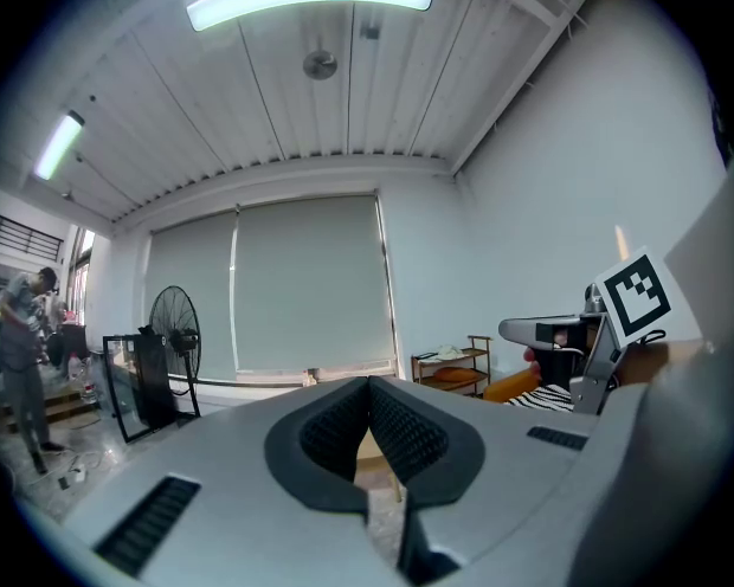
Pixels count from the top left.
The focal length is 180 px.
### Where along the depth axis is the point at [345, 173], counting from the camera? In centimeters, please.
About 198.7 cm.

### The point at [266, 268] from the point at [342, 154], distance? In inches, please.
About 67.7 in.

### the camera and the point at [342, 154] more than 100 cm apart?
Yes.

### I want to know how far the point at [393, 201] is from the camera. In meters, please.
About 2.005 m.

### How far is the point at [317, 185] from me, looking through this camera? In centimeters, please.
About 196.7 cm.

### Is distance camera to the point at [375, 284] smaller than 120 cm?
No.

